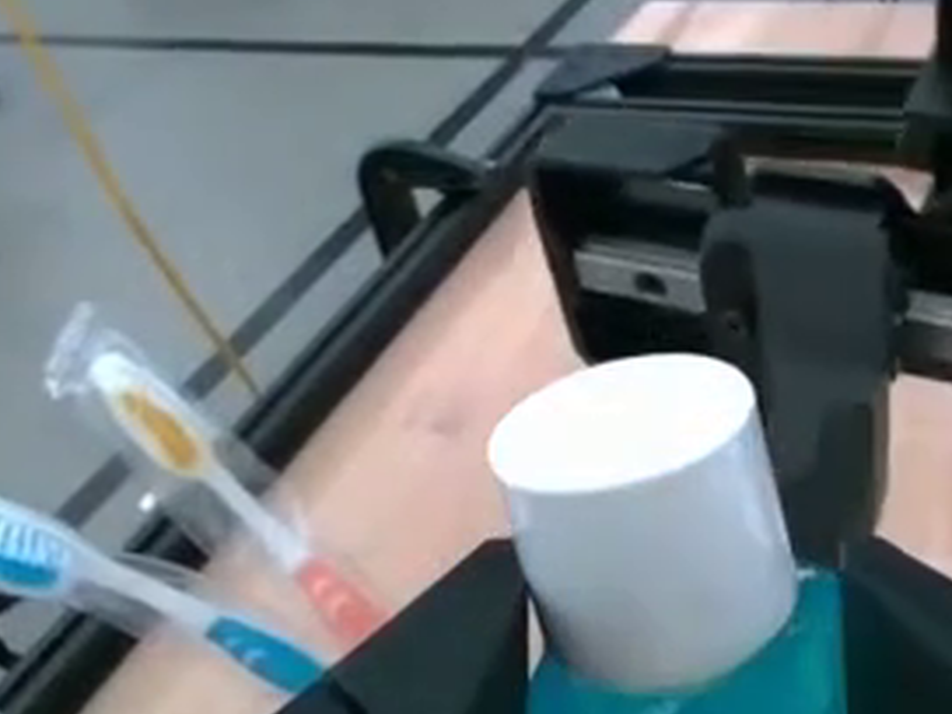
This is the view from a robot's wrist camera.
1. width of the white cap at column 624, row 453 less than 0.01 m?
nope
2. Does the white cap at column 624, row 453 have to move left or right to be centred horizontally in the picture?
left
